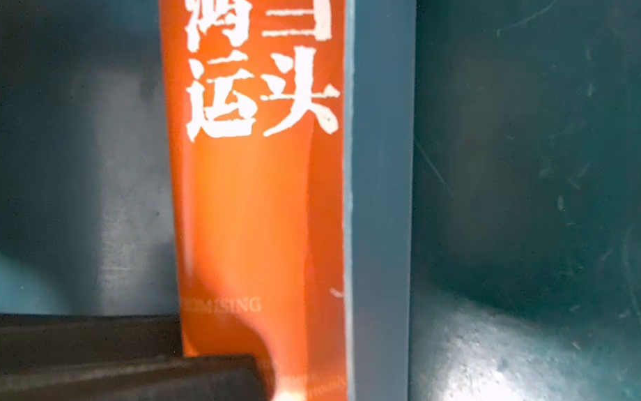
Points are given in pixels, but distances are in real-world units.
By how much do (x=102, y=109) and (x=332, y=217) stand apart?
0.127 m

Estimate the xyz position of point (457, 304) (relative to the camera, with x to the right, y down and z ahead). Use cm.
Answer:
(4.1, 2.8, 13.8)

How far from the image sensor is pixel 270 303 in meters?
0.095

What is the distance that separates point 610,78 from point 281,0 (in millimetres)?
90

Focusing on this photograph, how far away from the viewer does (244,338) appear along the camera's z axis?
0.098 metres

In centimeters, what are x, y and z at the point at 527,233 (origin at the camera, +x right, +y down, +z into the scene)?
(5.8, 0.8, 12.9)

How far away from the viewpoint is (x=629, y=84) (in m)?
0.116

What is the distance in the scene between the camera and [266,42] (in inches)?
3.43

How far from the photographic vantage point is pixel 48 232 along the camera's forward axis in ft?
0.637

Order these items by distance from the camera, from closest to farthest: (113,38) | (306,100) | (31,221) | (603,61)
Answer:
(306,100)
(603,61)
(113,38)
(31,221)

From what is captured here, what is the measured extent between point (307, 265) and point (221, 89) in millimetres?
36

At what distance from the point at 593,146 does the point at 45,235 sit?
19.9cm

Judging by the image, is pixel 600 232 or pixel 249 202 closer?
pixel 249 202

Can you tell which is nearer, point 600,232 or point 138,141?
point 600,232

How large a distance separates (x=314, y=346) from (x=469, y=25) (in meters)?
0.093

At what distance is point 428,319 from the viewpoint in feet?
0.464

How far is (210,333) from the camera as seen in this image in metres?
0.100

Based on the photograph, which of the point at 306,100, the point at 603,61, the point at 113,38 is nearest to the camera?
the point at 306,100

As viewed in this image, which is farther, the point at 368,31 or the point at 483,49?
the point at 483,49

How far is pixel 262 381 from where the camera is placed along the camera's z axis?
0.098m

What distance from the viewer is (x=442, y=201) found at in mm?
137

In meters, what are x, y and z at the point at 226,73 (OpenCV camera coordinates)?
(-0.018, -0.023, 0.091)
